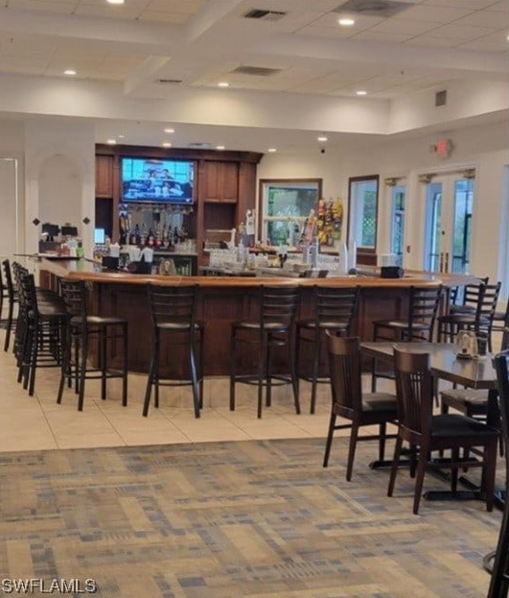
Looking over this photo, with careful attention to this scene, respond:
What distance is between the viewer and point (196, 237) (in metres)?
15.6

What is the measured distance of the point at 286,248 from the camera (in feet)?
35.3

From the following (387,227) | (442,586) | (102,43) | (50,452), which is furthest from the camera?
(387,227)

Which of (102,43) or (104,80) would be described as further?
(104,80)

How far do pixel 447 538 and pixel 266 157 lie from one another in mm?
12267

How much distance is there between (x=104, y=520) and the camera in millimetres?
4269

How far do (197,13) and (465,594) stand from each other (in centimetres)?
560

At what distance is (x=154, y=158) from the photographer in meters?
15.3

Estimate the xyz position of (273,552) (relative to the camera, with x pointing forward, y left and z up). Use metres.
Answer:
(3.95, -0.09, -1.19)

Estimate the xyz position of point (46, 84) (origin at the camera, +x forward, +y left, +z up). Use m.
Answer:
(10.96, 2.72, 2.79)

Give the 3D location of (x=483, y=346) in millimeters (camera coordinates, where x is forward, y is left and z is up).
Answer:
(5120, -1399, -287)

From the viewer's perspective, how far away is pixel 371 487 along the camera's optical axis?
4.94 meters

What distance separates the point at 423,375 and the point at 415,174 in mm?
8326

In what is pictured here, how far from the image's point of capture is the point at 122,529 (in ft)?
13.7

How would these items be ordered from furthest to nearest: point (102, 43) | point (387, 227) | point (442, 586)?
1. point (387, 227)
2. point (102, 43)
3. point (442, 586)

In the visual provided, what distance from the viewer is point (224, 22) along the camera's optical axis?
691cm

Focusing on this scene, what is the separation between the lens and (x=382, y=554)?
3.96 metres

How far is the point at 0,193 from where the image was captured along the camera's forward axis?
1307cm

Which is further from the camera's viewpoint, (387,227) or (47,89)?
(387,227)

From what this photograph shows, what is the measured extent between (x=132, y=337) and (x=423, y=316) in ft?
8.41

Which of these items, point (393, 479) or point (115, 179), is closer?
point (393, 479)

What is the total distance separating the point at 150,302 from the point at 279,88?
5537 mm

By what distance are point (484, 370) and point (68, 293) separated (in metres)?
3.71
